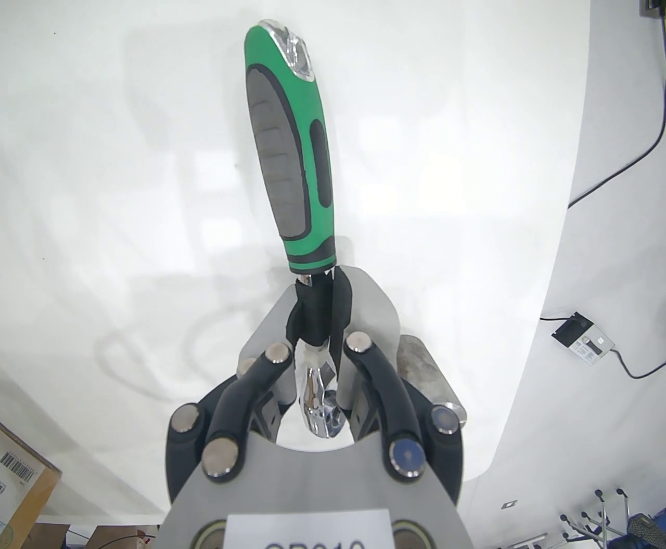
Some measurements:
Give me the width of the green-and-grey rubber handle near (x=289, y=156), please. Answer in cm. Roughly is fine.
3 cm
